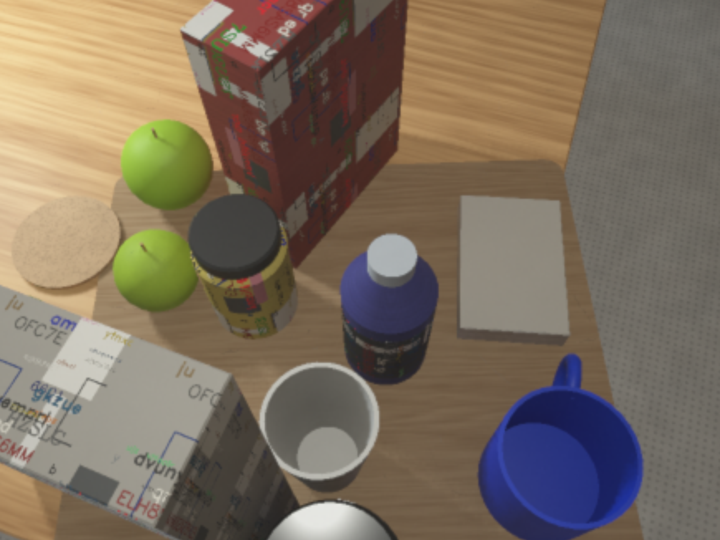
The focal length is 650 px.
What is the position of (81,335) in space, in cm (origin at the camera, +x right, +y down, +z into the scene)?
(-9.9, 2.3, 22.8)

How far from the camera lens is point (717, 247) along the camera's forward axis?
1.352m

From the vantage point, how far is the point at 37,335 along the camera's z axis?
22.8 centimetres

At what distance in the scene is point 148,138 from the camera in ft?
1.742

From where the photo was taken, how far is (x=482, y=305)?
0.508 meters

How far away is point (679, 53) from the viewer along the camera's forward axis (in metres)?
1.625

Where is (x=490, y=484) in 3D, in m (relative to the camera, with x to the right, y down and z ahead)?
(0.086, 0.142, 0.424)

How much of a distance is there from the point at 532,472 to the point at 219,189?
0.358m

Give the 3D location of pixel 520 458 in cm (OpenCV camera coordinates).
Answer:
(11.7, 13.7, 46.7)

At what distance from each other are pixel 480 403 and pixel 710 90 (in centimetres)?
140.3

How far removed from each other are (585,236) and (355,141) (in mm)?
973

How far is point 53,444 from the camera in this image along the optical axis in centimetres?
20.8

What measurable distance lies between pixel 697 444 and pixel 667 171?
610 mm

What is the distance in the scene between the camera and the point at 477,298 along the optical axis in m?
0.511

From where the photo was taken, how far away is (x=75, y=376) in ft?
0.721

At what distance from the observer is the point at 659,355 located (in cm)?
123.5
